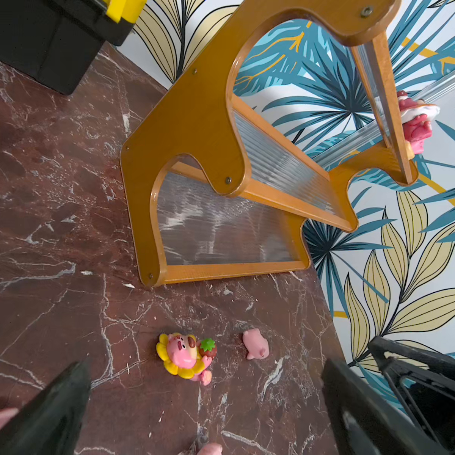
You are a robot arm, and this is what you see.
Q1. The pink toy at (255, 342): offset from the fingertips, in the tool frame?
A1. 7.6 cm right, then 23.4 cm down, then 20.9 cm forward.

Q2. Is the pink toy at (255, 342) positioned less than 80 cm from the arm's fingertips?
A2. Yes.

